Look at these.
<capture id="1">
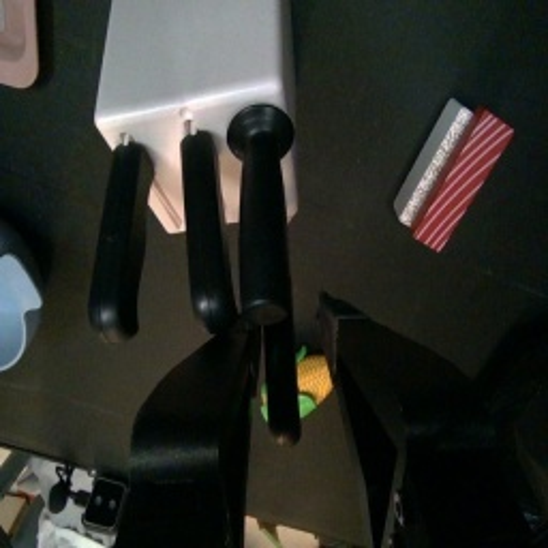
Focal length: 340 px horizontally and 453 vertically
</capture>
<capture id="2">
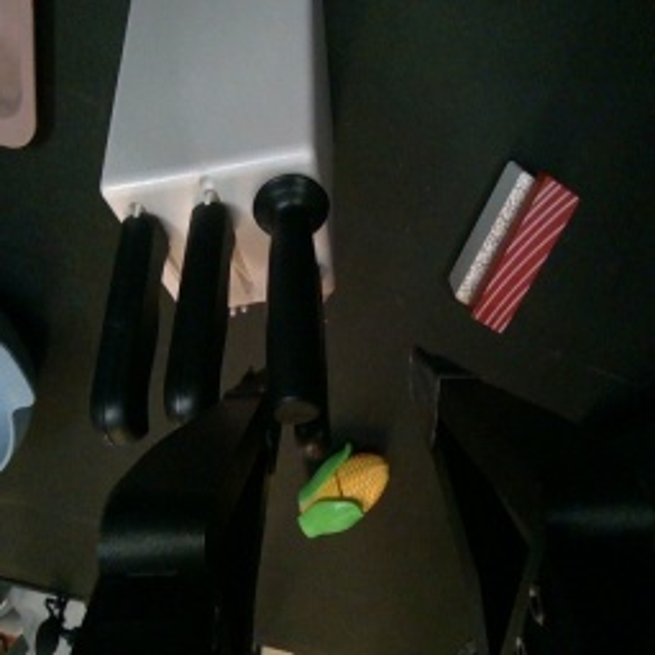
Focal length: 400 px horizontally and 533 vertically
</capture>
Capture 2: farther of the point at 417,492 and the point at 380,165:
The point at 417,492
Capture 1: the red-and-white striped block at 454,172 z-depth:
22.2 cm
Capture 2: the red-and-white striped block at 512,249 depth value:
23.7 cm
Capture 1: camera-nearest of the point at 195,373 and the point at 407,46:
The point at 195,373
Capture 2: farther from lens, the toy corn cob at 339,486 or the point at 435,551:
The point at 435,551
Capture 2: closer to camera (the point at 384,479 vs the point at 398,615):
The point at 384,479
